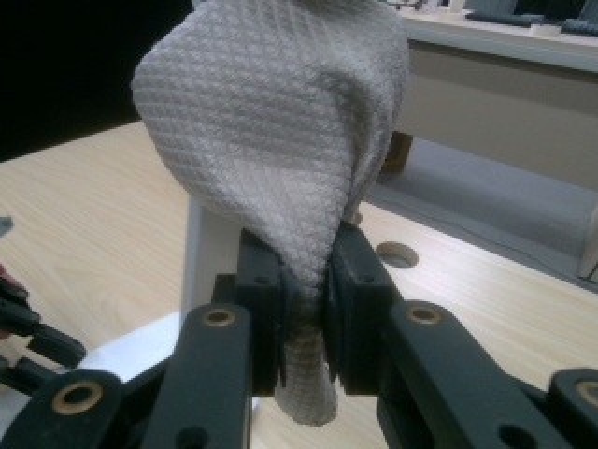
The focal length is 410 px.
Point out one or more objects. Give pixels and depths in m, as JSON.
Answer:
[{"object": "grey waffle-weave cloth", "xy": [286, 131], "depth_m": 0.085}]

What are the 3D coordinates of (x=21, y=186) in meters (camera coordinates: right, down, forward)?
(-0.384, -0.053, 0.526)

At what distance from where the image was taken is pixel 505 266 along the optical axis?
505mm

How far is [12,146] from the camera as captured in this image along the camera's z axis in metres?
0.721

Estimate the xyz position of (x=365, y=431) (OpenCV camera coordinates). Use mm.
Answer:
(49, 155, 310)

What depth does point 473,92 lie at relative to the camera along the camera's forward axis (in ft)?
4.934

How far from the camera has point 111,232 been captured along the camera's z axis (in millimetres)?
466

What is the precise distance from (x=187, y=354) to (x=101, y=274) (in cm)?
40.0

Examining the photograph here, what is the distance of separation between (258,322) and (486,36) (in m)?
1.583

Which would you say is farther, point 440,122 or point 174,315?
point 440,122

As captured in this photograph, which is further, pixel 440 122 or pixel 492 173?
pixel 492 173

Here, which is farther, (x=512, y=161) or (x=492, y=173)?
(x=492, y=173)

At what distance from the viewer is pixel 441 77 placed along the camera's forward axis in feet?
5.043

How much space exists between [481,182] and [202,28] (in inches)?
90.90

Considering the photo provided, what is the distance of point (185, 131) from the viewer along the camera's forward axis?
8.6cm

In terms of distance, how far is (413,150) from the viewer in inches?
95.37

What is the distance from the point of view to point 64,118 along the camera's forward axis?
0.783 m

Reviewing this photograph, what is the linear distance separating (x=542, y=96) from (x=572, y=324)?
3.989 feet
